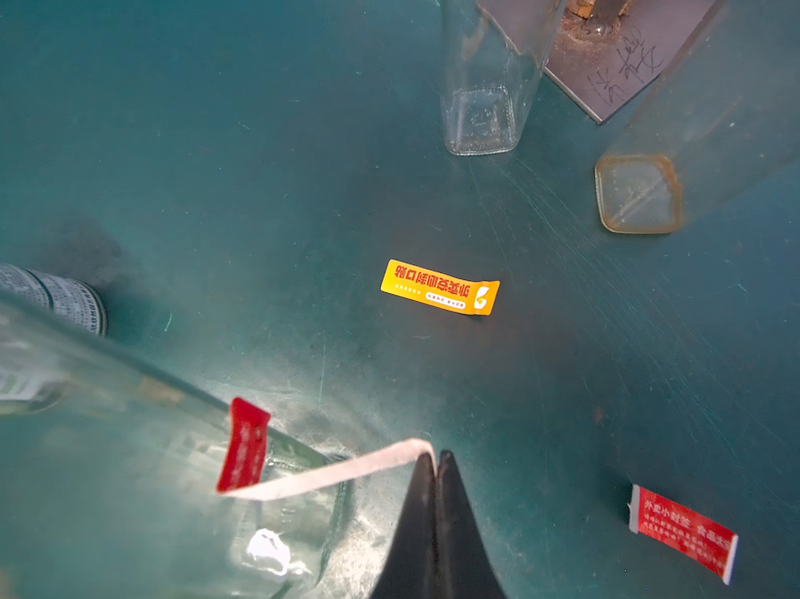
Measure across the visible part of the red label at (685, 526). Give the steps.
Actual span ≈ 2.2 cm
Edges: (673, 548), (694, 511)
Apparent span = sqrt((694 - 673)^2 + (548 - 511)^2) = 43 px
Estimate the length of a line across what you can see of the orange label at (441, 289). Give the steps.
Actual span ≈ 7.5 cm
Edges: (383, 277), (494, 300)
Apparent span = sqrt((494 - 383)^2 + (300 - 277)^2) = 113 px
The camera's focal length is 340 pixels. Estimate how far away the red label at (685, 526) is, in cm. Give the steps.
Depth = focal length * actual span / apparent span = 340 * 2.2 / 43 = 17.4 cm
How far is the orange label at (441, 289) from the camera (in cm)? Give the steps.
Depth = focal length * actual span / apparent span = 340 * 7.5 / 113 = 22.6 cm
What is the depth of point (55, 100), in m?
0.274
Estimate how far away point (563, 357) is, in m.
0.215
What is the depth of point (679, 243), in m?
0.231
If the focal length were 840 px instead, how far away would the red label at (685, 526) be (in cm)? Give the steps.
Depth = focal length * actual span / apparent span = 840 * 2.2 / 43 = 43.0 cm
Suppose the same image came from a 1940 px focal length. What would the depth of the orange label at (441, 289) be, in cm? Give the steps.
Depth = focal length * actual span / apparent span = 1940 * 7.5 / 113 = 128.8 cm
